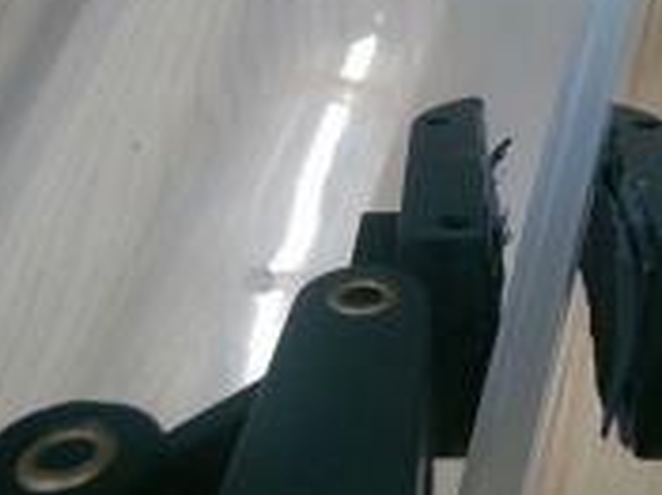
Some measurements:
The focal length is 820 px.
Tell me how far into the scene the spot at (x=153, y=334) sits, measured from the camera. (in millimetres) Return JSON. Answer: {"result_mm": 194}
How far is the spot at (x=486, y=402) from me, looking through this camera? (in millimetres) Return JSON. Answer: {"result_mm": 83}
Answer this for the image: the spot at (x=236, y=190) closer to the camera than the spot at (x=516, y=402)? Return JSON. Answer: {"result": false}
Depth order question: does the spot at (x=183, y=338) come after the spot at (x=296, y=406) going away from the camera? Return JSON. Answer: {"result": true}
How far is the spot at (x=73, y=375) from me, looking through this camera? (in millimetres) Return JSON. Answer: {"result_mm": 195}
